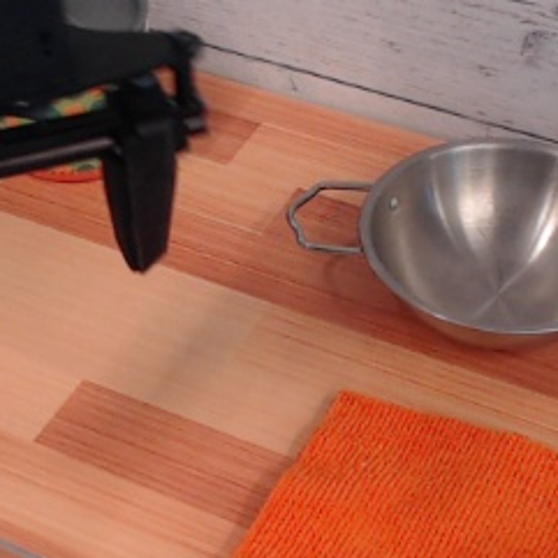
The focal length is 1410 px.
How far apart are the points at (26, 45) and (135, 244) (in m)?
0.071
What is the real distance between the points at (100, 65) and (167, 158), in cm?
3.1
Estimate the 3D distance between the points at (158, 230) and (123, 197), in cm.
1.4
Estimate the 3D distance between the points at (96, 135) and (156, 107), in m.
0.018
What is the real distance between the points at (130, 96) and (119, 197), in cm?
4.0
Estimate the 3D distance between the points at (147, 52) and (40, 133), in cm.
3.7
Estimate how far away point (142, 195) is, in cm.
39.4
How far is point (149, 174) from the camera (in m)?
0.390
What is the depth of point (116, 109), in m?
0.393
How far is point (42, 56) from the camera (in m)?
0.361
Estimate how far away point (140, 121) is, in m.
0.382
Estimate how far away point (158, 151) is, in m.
0.386
